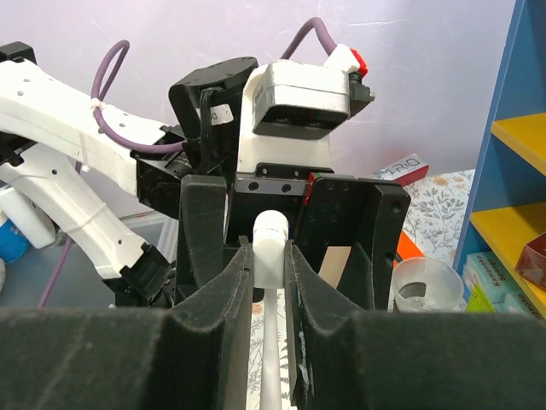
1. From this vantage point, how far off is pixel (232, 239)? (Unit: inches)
About 8.1 inches.
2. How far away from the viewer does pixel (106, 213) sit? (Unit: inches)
About 17.8 inches.
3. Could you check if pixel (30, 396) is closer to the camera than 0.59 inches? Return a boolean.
False
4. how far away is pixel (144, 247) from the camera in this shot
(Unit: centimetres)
About 49.2 centimetres.
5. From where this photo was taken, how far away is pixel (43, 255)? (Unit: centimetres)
About 76.9 centimetres.
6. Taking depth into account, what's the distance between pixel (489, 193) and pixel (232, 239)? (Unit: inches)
About 14.9 inches.
